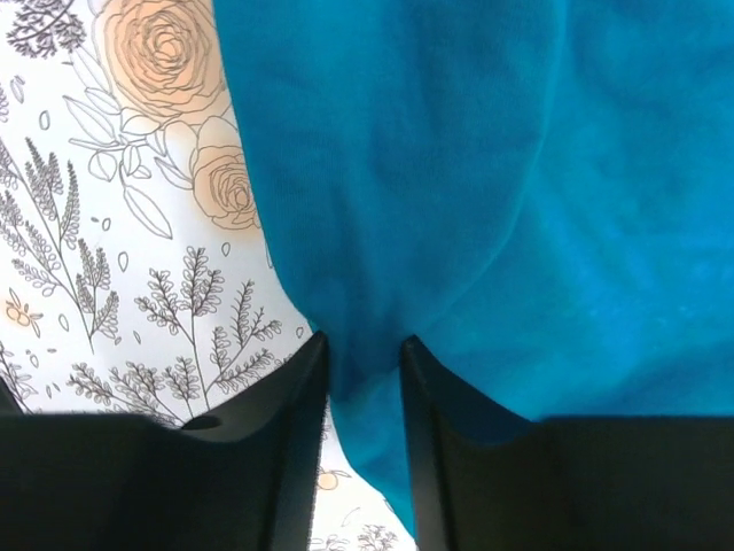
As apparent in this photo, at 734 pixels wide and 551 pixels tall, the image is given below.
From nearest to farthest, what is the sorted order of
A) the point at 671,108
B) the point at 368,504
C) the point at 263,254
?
the point at 671,108
the point at 263,254
the point at 368,504

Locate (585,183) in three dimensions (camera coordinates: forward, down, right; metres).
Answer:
(0.130, -0.028, 0.063)

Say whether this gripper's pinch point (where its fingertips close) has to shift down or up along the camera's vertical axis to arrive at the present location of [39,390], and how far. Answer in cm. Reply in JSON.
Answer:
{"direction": "down", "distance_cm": 2.4}

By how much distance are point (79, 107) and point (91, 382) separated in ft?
0.33

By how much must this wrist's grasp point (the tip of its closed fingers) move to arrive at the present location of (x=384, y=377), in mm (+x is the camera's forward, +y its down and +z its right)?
(8, 14, 7)

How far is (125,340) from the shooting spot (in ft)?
0.54

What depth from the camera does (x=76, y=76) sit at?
130 mm

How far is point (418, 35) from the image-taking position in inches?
4.60

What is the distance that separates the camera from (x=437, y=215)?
13.3cm

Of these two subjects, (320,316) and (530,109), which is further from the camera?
(320,316)

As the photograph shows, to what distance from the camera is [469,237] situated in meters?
0.13

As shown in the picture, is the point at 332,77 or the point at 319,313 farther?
the point at 319,313

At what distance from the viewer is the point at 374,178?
0.434 ft

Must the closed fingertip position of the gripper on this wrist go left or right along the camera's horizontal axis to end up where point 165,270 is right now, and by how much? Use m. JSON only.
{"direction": "left", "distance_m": 0.067}

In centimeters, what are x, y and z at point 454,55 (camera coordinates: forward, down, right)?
(11.6, -5.8, 2.3)

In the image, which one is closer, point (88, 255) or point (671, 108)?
point (671, 108)

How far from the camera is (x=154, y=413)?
17.5cm

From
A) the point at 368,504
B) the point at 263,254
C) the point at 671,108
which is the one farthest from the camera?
the point at 368,504

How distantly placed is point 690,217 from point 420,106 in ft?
0.28

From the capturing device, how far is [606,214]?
133 millimetres

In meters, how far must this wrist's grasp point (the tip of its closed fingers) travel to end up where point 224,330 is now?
0.05

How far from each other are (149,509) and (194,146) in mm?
121

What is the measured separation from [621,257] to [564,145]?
4.0 centimetres

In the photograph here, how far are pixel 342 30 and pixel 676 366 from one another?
0.476 feet

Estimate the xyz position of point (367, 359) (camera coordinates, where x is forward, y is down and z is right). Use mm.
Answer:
(153, 27, 0)

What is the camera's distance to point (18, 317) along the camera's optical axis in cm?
16.3

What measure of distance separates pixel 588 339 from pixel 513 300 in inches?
1.13
